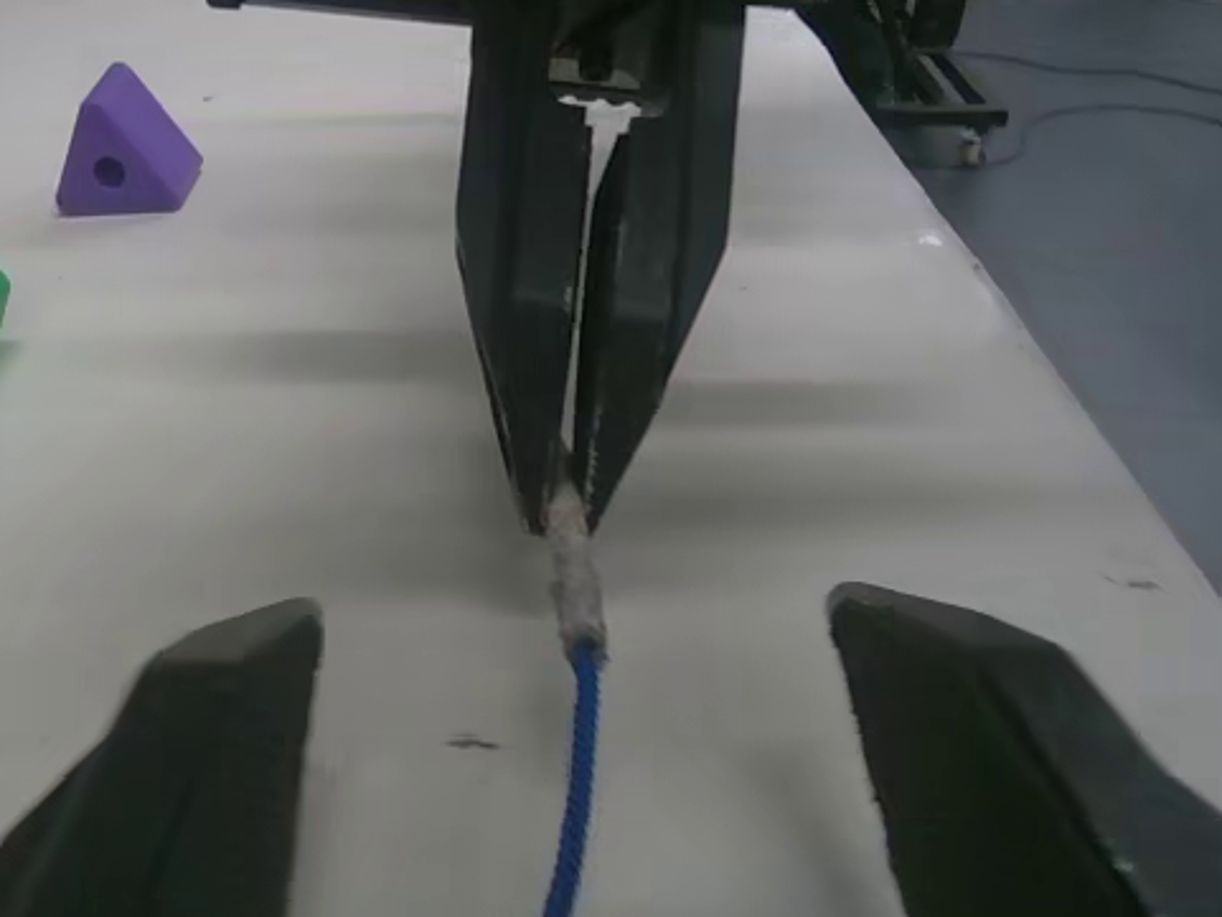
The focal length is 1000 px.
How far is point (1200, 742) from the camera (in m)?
0.122
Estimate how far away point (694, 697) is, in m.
0.127
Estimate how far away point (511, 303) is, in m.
0.119
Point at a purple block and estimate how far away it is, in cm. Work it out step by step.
Position in the image: (135, 163)
Opposite edges: (75, 134), (200, 168)
Size in the image = sqrt((200 - 75)^2 + (168 - 134)^2) = 130 px
True size ≈ 3.3 cm
Distance from the camera = focal length * true size / size in the image = 1000 * 3.3 / 130 = 25.4 cm
